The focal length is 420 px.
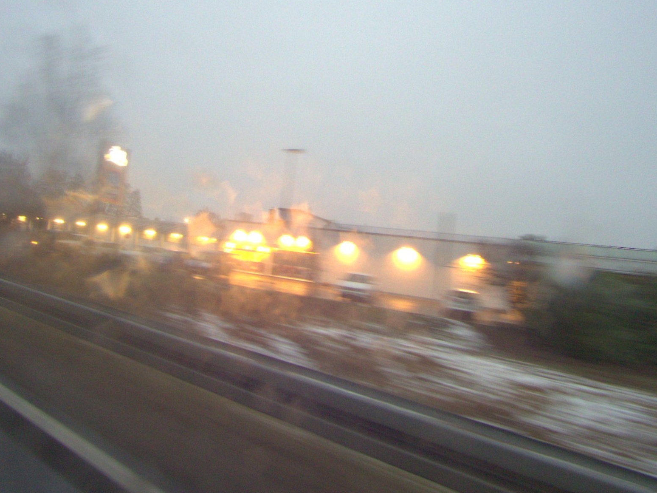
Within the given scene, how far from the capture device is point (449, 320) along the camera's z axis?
21.3m

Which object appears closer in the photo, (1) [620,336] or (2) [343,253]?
(1) [620,336]

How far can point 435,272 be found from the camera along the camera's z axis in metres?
32.8

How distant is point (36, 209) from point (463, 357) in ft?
46.4

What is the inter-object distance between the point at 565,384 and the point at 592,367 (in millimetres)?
4784

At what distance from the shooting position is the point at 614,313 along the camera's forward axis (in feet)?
61.3

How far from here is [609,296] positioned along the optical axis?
17664mm

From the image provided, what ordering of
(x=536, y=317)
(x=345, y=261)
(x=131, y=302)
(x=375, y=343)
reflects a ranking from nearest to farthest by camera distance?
1. (x=131, y=302)
2. (x=375, y=343)
3. (x=536, y=317)
4. (x=345, y=261)

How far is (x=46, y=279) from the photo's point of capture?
486 inches

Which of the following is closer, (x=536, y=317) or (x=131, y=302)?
(x=131, y=302)

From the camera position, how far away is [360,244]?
1382 inches

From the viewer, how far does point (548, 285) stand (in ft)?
59.8

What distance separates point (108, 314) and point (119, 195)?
70.8 ft

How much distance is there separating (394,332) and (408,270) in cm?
1633

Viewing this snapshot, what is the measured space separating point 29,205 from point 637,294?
72.1 feet

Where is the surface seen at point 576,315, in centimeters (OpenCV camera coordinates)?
(983, 263, 1716)

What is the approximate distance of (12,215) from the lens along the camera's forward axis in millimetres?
11257

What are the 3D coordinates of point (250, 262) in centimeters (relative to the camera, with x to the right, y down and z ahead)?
(-732, 149, 3896)

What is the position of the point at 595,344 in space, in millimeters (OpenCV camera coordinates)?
(10452, 3733, 16979)

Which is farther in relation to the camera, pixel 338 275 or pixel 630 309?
pixel 338 275

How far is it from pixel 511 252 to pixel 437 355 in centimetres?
835

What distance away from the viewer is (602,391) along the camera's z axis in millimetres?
12576

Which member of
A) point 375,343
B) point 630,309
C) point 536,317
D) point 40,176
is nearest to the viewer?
point 40,176
